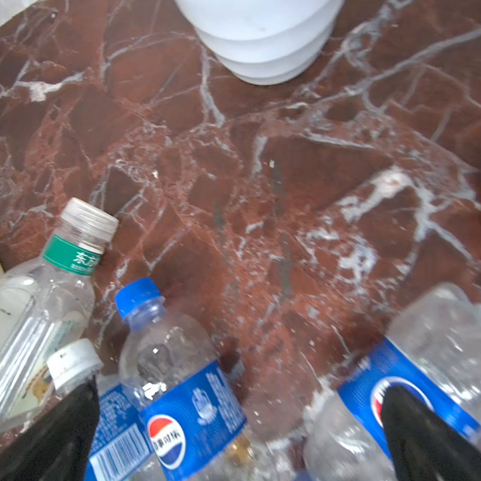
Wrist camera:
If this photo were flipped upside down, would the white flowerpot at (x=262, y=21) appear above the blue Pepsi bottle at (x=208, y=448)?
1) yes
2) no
2
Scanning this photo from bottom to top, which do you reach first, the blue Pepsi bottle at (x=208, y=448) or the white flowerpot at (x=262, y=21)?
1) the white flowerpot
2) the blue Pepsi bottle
2
